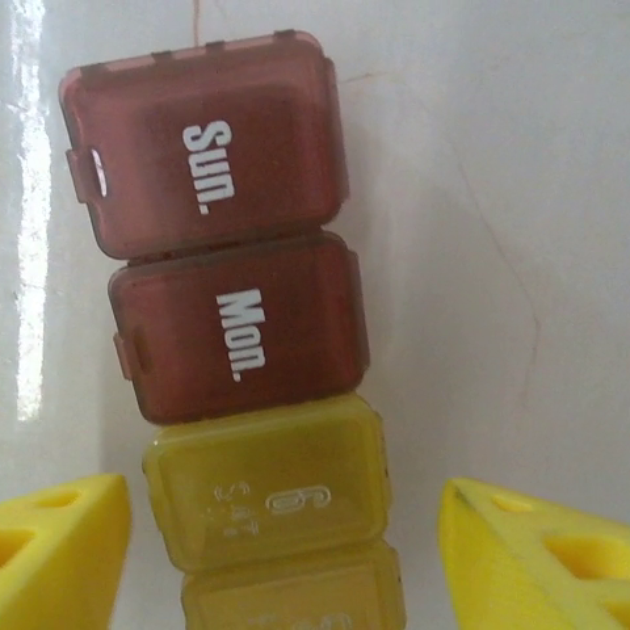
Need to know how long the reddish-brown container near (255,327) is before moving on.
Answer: Approximately 4.0 cm.
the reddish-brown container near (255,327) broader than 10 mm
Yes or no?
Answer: Yes.
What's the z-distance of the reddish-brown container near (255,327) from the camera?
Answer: Approximately 8.3 cm.
